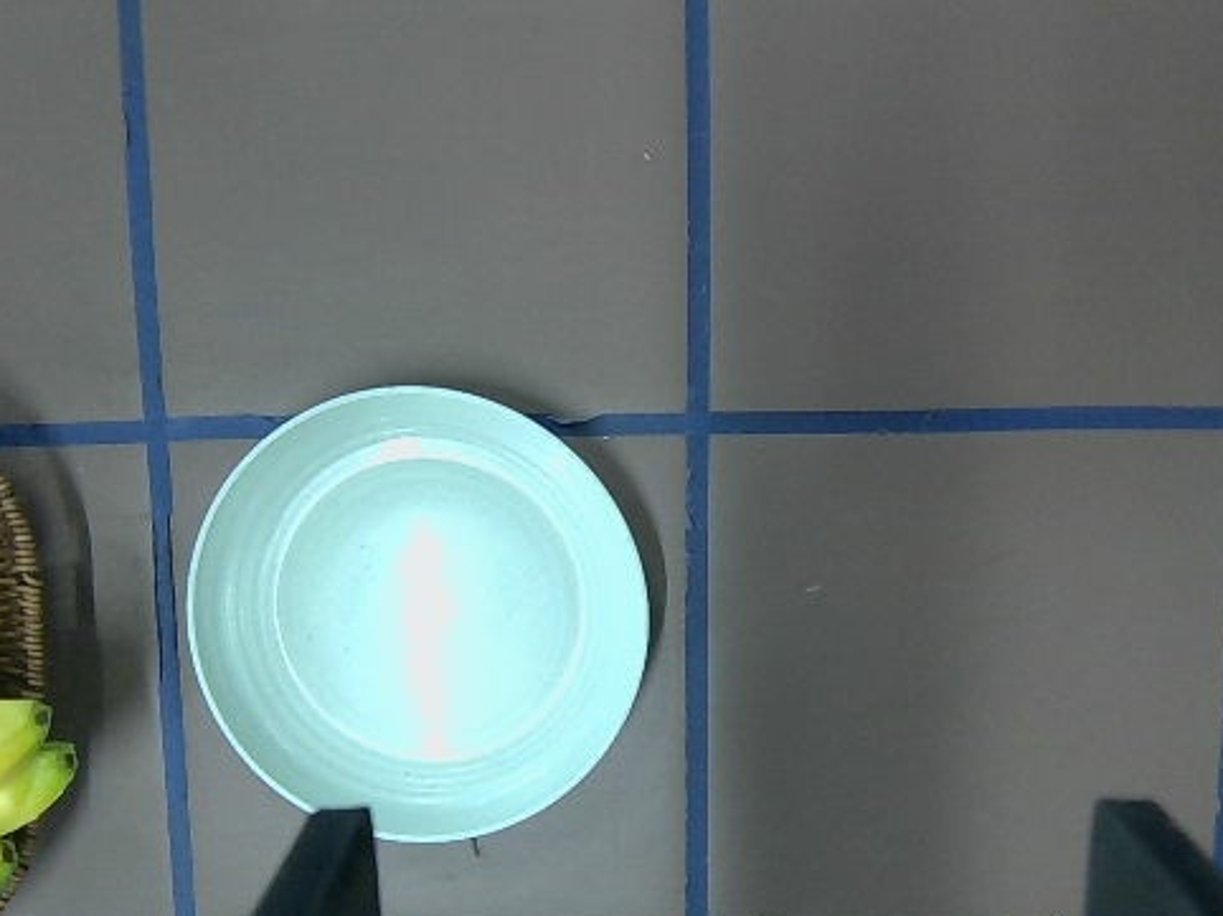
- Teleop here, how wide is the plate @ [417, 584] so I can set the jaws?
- 19.7 cm
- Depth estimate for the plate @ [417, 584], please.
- 52.3 cm
